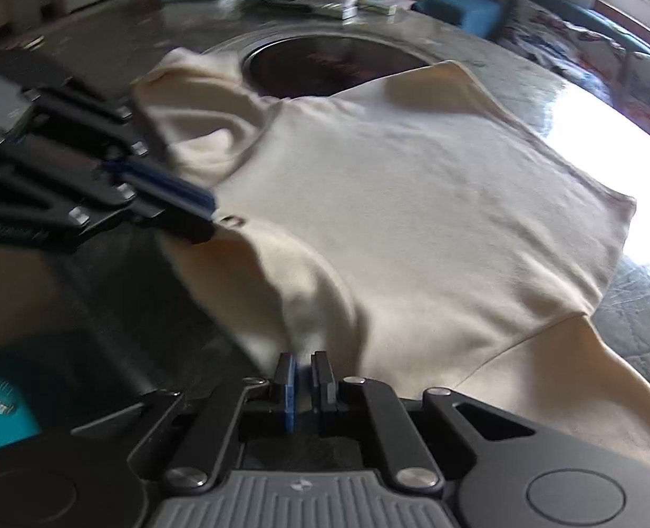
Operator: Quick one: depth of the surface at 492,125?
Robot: Measured from the camera, the surface at 492,125 is 33.7 centimetres away.
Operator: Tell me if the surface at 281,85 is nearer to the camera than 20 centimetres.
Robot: no
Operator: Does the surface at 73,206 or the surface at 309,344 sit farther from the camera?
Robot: Of the surface at 73,206 and the surface at 309,344, the one sitting further away is the surface at 309,344.
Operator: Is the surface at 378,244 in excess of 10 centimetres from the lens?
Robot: yes
